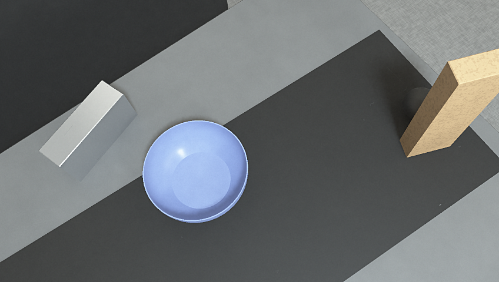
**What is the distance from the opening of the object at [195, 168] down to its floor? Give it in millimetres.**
roughly 41 millimeters

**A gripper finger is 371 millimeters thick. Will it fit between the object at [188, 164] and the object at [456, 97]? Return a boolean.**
false

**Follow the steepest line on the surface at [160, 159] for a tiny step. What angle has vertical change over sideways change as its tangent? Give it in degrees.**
roughly 56°

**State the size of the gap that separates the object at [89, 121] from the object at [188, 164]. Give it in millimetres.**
roughly 65 millimeters

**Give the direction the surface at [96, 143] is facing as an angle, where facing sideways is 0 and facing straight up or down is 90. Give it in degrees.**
roughly 0°

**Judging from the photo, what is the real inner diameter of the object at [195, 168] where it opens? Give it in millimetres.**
roughly 116 millimeters

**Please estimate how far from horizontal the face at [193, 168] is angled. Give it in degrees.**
roughly 0°

